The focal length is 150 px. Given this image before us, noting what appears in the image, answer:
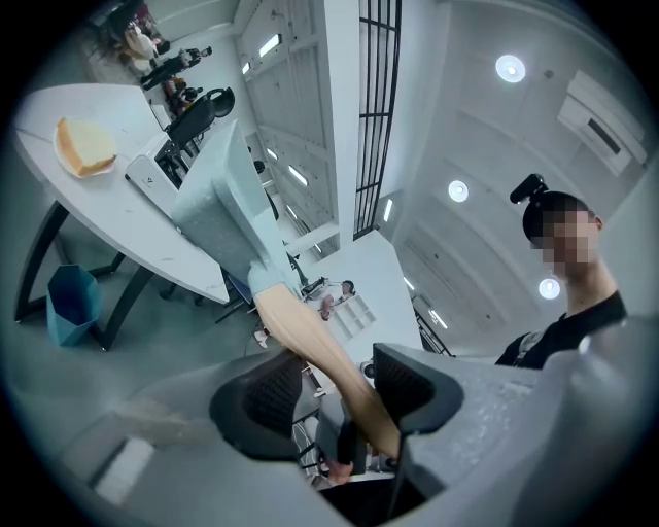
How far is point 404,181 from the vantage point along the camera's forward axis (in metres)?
3.893

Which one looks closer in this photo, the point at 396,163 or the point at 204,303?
the point at 204,303

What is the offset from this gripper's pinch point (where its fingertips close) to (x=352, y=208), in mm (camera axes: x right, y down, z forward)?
(433, -1318, 3155)

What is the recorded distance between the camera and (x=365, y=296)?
142.54 inches

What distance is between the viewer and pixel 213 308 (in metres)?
1.476

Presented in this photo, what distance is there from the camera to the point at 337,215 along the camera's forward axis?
10.870ft

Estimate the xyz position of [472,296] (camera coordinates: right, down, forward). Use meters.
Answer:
(5.182, 1.148, 4.582)

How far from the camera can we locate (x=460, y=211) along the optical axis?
3.695m

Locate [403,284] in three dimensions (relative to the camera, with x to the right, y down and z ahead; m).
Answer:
(1.759, 0.462, 3.667)

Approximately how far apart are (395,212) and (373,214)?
1359 mm

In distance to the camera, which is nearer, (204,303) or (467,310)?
(204,303)

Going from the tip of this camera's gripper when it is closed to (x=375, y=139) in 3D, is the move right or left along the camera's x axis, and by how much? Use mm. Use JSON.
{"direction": "right", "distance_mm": 774}

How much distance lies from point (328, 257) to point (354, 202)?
1689mm

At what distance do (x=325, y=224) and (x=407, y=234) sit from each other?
163.18 inches

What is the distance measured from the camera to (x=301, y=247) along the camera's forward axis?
134.00 inches

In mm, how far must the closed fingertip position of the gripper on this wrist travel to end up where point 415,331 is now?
3859

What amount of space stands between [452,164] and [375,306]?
4335 millimetres

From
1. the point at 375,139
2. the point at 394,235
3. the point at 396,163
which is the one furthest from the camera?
the point at 394,235

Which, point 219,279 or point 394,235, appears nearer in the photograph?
point 219,279

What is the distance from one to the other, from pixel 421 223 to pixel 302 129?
15.976ft

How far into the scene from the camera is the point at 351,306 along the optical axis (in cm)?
346.2

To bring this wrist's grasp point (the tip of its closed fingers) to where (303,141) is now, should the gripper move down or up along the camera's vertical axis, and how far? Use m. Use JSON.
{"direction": "up", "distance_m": 2.814}

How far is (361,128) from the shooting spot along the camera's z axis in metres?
2.057

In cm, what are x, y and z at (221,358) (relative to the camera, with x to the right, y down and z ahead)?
(-105.0, 88.2, 116.5)

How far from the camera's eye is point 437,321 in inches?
268.90

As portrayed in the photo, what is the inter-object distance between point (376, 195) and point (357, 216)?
72.4 cm

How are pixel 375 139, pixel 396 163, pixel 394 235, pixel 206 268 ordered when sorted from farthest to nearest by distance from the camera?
pixel 394 235, pixel 396 163, pixel 375 139, pixel 206 268
